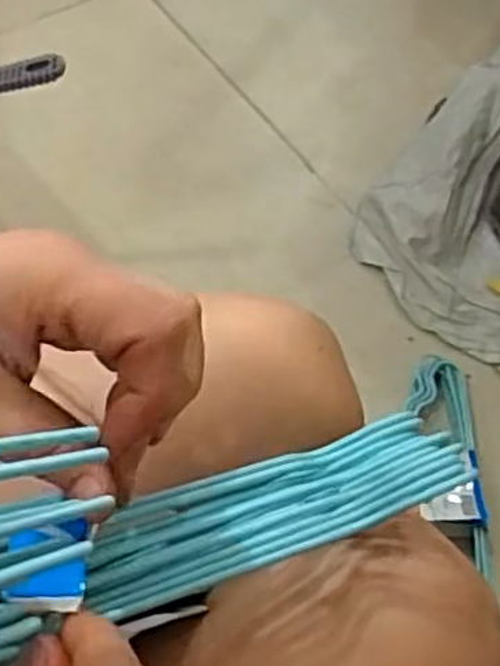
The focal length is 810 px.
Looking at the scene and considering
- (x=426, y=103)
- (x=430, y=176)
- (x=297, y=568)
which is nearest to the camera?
(x=297, y=568)

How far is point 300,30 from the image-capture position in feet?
3.861

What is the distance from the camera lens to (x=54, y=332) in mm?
225

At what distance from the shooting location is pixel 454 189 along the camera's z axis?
0.872 m

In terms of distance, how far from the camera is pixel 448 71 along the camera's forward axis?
1.052 meters

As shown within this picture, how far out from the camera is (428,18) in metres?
1.191

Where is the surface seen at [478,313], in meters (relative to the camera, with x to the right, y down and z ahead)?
(0.245, -0.022, 0.855)

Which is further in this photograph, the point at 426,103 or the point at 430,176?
the point at 426,103

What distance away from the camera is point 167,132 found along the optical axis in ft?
3.415

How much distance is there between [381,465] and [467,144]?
0.672 meters

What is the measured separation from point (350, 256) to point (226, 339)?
0.593m

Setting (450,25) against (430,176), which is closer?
(430,176)

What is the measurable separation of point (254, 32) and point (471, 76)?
377mm

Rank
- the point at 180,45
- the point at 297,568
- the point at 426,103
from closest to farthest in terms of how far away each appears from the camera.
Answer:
the point at 297,568 < the point at 426,103 < the point at 180,45

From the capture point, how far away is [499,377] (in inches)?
32.79

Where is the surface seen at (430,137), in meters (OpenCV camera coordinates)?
(0.209, -0.226, 0.919)

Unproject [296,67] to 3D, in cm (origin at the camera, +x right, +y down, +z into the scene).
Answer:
(6.6, -37.4, 112.4)

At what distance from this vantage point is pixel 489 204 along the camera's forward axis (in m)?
0.924

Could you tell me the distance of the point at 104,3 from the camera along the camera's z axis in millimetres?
1210

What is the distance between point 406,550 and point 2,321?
6.84 inches

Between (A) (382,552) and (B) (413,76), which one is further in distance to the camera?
(B) (413,76)

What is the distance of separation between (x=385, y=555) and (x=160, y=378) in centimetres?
13.0

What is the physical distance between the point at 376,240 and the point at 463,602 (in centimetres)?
63.7
